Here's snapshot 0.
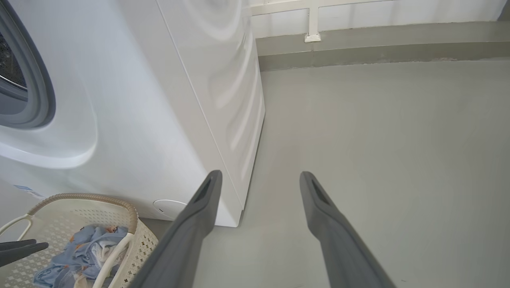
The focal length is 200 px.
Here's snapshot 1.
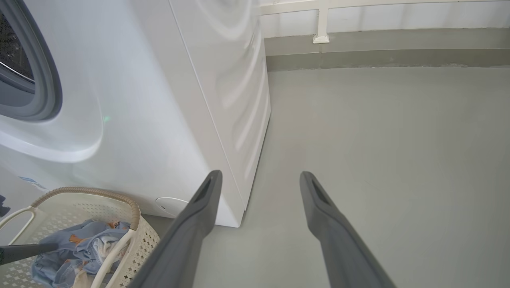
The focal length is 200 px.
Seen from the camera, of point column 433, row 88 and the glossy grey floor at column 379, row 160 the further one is point column 433, row 88.
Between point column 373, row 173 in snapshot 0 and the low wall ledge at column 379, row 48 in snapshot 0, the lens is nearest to point column 373, row 173 in snapshot 0.
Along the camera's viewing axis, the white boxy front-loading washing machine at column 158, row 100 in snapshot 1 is 7 inches out.
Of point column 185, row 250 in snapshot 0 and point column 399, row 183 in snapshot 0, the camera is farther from point column 399, row 183 in snapshot 0.
